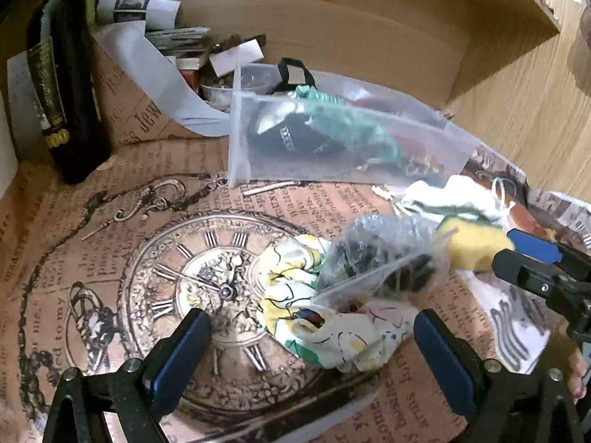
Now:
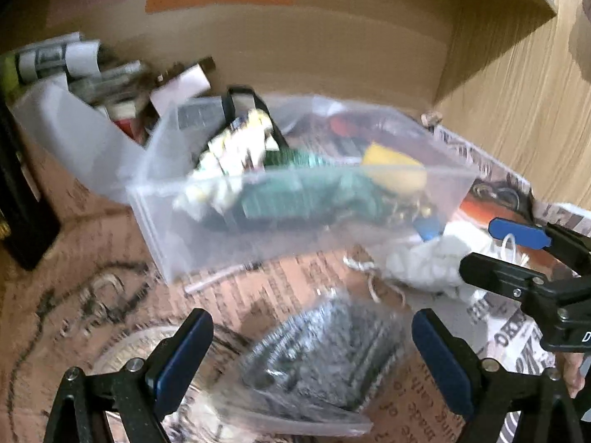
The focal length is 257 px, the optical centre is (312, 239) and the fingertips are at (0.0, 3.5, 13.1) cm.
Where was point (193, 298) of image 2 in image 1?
[250, 199]
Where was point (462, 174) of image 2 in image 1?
[462, 141]
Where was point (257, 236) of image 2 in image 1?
[305, 164]
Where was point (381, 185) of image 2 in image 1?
[402, 141]
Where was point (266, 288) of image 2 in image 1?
[311, 199]
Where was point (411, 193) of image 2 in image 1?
[424, 154]
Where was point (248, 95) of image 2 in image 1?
[299, 68]
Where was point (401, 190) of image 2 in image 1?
[417, 147]
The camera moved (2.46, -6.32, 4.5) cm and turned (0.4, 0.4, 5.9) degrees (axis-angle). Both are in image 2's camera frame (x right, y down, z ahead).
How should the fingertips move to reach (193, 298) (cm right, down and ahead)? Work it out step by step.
Same point in image 1: (250, 199)
Lens distortion: too large to triangulate
Estimated depth ≈ 15.0 cm
Right of the camera ≈ -7.7 cm
Down from the camera ≈ 3.8 cm
Offset = (right, down, depth) − fingertips = (-7.7, 3.8, 15.0) − (0.0, 3.5, 13.1) = (-7.7, 0.3, 1.9) cm
Between the fingers? no
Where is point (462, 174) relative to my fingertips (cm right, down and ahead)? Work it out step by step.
Same point in image 1: (462, 141)
Lens distortion: too large to triangulate
Estimated depth ≈ 17.4 cm
Right of the camera ≈ 11.9 cm
Down from the camera ≈ -5.2 cm
Offset = (right, down, depth) − fingertips = (11.9, -5.2, 17.4) − (0.0, 3.5, 13.1) = (11.9, -8.7, 4.3) cm
Between the fingers? no
